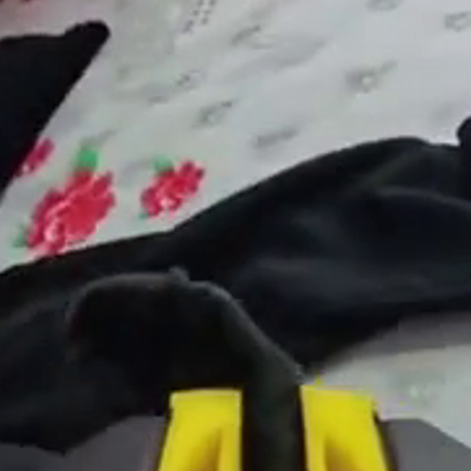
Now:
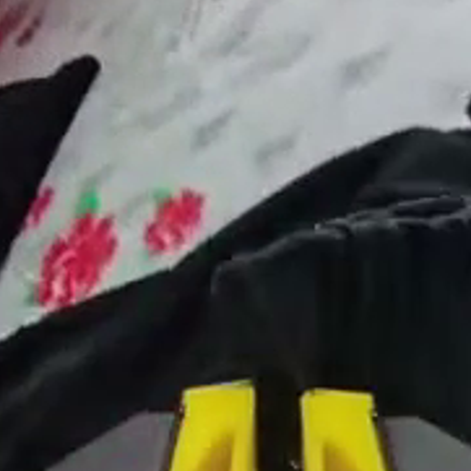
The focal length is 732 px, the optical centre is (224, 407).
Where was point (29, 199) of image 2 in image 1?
[27, 148]
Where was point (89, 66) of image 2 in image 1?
[99, 32]
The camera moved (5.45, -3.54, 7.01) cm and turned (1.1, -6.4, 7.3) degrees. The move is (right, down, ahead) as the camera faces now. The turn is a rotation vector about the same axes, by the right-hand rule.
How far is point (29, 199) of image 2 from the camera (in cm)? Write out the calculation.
In image 1: (27, 148)
Lens distortion: too large to triangulate
Depth by eye ≈ 97.1 cm
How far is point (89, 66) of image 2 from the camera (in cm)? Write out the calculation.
In image 1: (99, 32)
Lens distortion: too large to triangulate
Depth by eye ≈ 101.0 cm
